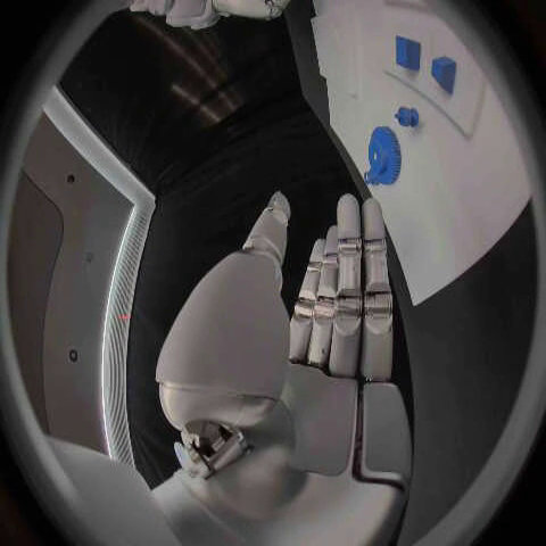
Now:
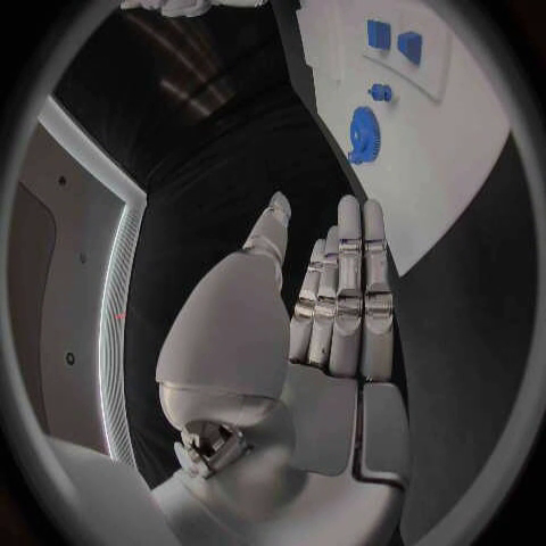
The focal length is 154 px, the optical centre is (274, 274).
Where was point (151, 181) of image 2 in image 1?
[160, 184]
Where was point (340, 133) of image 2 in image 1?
[356, 150]
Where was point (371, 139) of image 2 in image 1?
[391, 162]
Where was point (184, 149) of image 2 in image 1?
[194, 154]
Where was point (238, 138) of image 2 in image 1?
[247, 145]
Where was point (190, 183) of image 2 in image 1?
[199, 189]
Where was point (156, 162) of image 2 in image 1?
[165, 165]
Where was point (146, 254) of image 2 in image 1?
[153, 257]
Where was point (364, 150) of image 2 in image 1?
[383, 172]
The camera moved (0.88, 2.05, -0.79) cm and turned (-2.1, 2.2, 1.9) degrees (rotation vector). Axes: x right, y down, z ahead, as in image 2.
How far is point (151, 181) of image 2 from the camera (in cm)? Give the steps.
In image 1: (160, 184)
Lens distortion: too large to triangulate
Estimated depth ≈ 156.8 cm
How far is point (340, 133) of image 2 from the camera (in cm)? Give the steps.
In image 1: (356, 150)
Lens distortion: too large to triangulate
Estimated depth ≈ 24.5 cm
